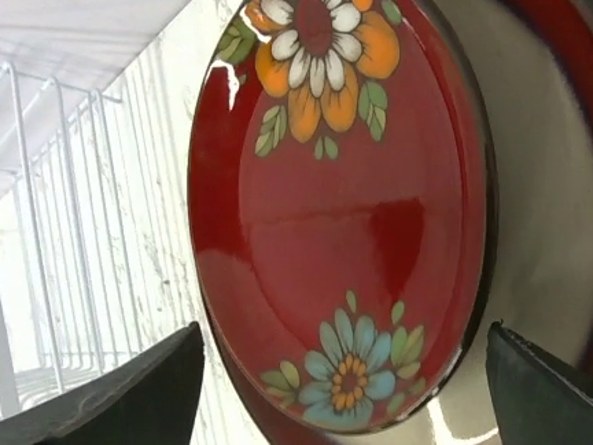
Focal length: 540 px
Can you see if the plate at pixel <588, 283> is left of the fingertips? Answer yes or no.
No
